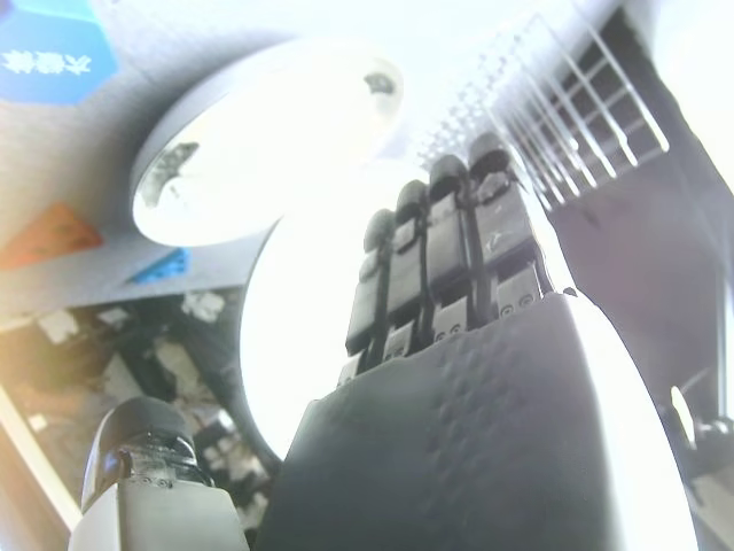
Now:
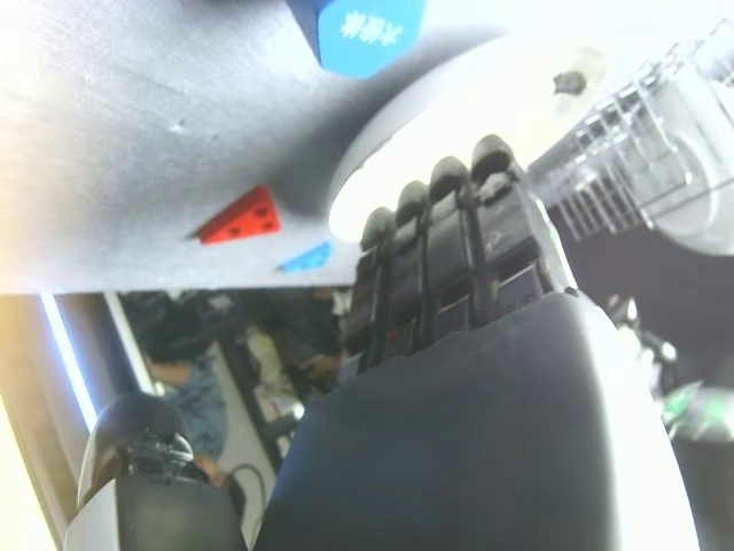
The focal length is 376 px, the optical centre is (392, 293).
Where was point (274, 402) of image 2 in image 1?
[195, 413]
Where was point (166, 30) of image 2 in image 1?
out of view
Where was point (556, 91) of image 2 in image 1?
[372, 90]
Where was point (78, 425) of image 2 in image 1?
out of view
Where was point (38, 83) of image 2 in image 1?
out of view
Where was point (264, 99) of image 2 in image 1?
[12, 120]
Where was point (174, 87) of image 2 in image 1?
out of view
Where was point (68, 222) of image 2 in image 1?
out of view
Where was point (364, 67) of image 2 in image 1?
[63, 95]
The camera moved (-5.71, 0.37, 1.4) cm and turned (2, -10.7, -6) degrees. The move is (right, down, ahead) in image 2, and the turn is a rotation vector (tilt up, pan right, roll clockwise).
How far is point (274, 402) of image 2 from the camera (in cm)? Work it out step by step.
Match in image 1: (195, 413)
Lens distortion: small
Corrected for the turn = (195, 413) rotated by (-2, 10.7, 6) degrees = (265, 401)
Shift in x = 265 - 274 = -9 px, too small to triangulate
Estimated depth: about 222.6 cm
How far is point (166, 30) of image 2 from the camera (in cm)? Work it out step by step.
Match in image 1: out of view, so can't triangulate
Estimated depth: about 10.6 cm
